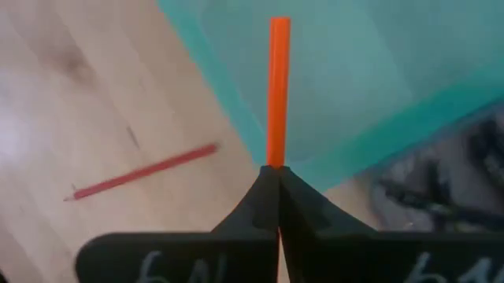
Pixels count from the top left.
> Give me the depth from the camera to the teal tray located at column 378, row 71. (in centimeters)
21.4
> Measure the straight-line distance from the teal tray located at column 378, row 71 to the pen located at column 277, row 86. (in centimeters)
15.6
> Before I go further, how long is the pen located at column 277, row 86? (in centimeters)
5.7
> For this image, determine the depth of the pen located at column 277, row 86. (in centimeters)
9.7
